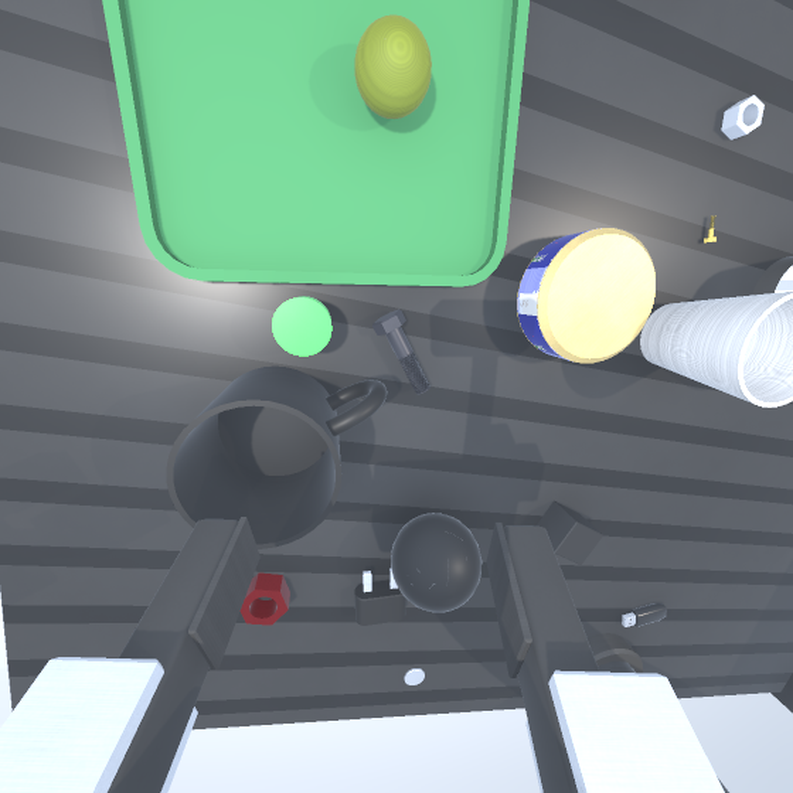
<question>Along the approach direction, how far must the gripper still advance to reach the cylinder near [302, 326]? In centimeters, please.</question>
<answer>11.6 cm</answer>
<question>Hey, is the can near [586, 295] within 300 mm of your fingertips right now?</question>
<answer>yes</answer>
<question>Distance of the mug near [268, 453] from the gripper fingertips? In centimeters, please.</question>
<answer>15.4 cm</answer>
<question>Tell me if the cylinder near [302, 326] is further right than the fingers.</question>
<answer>no</answer>
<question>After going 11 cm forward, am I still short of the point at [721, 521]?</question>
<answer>yes</answer>
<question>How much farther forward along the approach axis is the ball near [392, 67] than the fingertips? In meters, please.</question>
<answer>0.153 m</answer>
